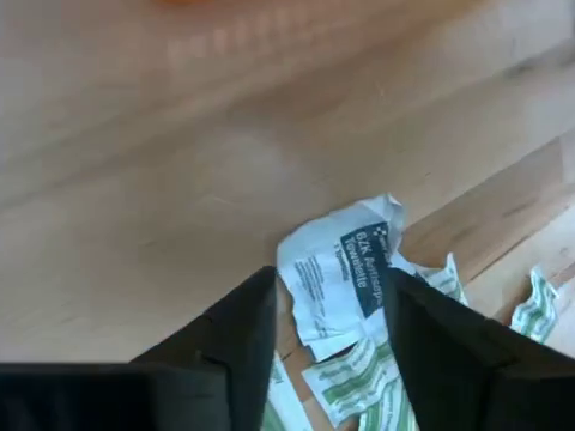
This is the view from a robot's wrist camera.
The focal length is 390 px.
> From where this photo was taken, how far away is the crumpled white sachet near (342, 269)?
Depth: 15 cm.
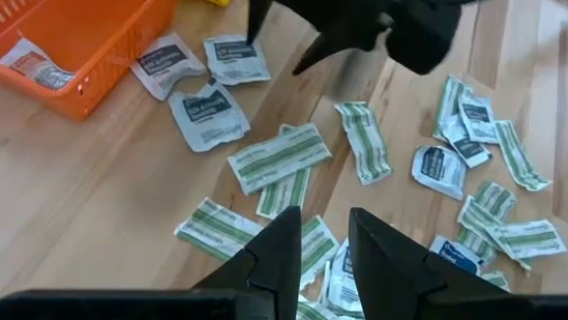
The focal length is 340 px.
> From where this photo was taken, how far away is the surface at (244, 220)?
Depth: 25 cm.
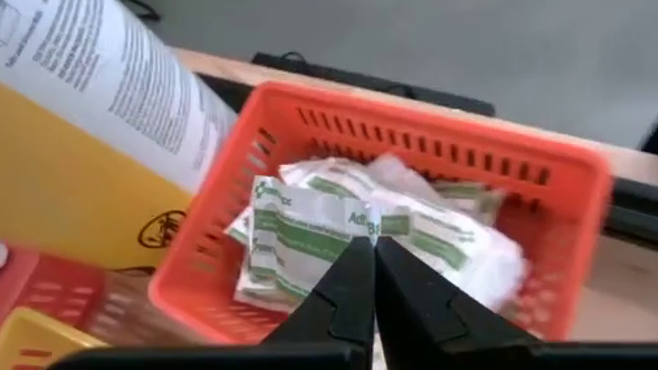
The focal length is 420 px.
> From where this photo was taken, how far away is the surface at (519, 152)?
Depth: 15 cm.
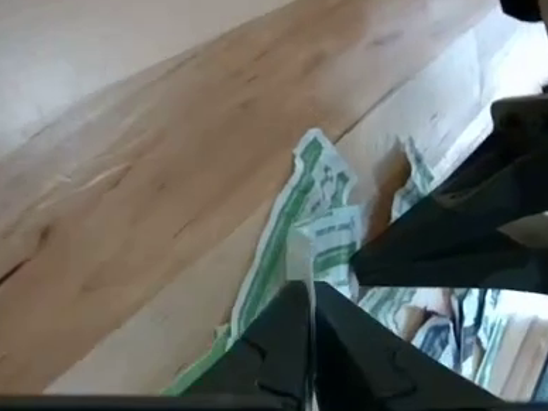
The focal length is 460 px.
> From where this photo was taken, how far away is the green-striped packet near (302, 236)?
Depth: 13 cm.
